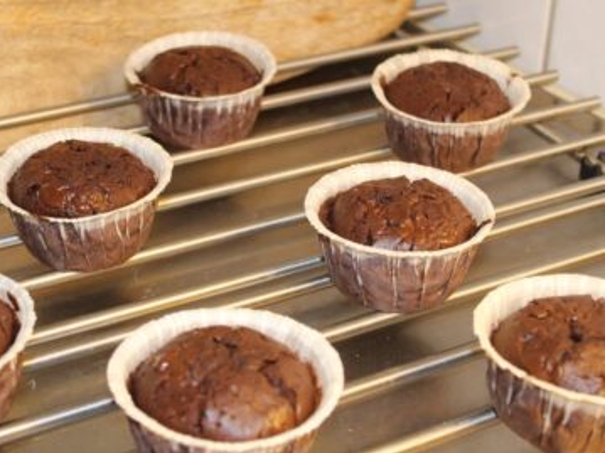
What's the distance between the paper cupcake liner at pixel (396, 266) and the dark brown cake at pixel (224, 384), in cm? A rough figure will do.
10cm

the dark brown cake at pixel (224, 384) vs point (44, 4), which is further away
Point (44, 4)

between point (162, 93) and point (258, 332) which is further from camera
Point (162, 93)

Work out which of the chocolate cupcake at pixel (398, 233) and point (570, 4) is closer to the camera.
The chocolate cupcake at pixel (398, 233)

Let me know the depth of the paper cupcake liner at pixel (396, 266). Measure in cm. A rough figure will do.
59cm

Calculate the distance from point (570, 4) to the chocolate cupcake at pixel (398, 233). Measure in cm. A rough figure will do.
18cm

